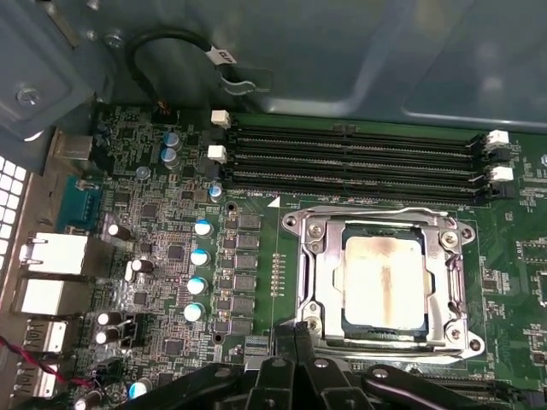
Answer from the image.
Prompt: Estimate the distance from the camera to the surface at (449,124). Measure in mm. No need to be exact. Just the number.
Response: 193

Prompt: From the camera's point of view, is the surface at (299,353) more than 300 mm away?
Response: No.

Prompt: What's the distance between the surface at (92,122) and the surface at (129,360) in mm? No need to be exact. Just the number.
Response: 128

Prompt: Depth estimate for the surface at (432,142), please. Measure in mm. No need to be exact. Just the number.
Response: 190

